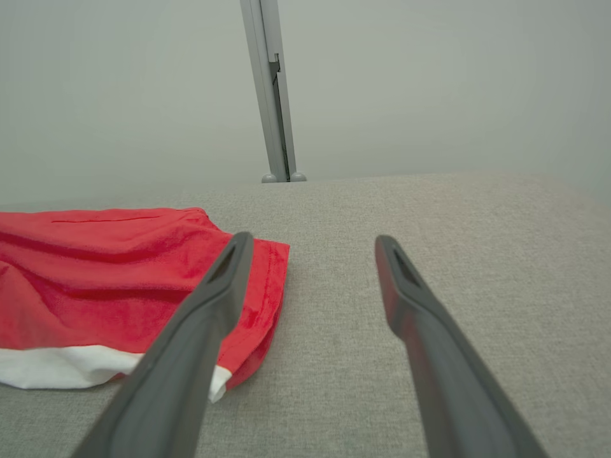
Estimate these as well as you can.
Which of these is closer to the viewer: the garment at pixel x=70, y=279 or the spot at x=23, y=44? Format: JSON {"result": "garment at pixel x=70, y=279"}
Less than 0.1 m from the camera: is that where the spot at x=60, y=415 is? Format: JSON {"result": false}
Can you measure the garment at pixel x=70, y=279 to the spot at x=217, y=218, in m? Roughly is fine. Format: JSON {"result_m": 0.17}
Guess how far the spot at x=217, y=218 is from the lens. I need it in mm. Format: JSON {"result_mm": 374}
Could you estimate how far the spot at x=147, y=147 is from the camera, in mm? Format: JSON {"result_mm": 742}
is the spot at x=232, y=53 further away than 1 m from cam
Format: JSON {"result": false}
